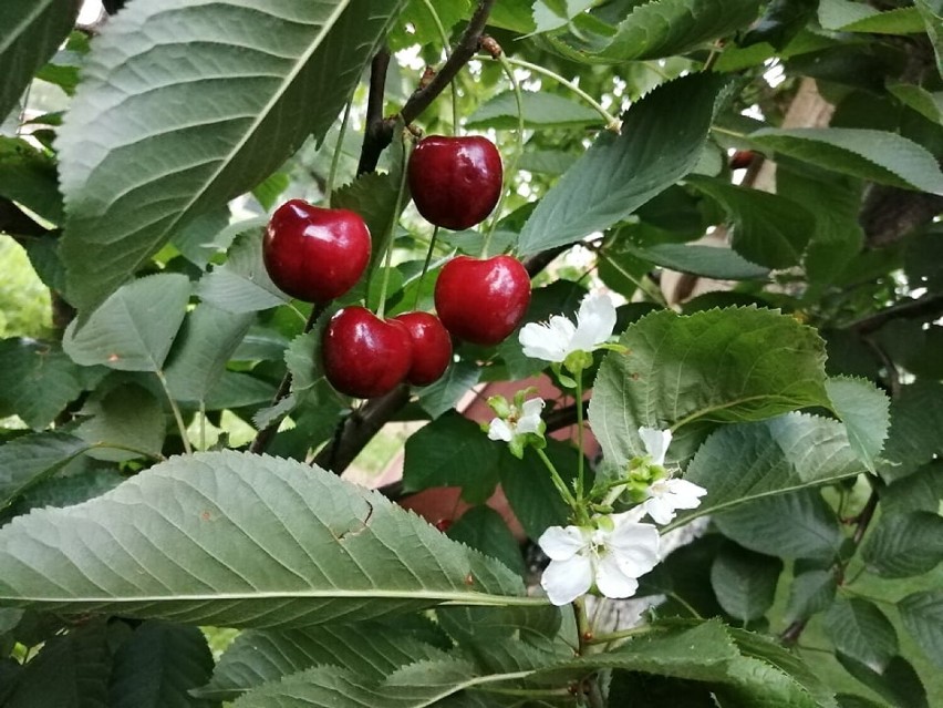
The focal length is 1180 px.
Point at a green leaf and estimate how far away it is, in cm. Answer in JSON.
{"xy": [310, 653], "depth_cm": 27.8}
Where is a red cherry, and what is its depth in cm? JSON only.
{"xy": [315, 250], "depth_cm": 24.6}
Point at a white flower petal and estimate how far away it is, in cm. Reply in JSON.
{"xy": [593, 321], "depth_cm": 25.4}
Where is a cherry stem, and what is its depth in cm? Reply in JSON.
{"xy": [517, 151], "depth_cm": 27.4}
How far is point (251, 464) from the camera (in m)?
0.24
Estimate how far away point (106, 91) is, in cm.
18.6
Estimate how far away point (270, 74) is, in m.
0.20
